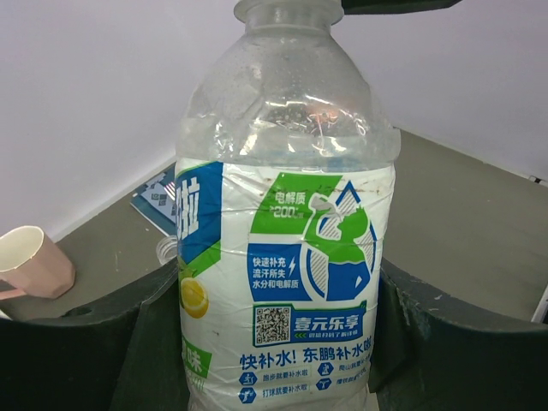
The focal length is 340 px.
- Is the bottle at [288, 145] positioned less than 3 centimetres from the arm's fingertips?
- nope
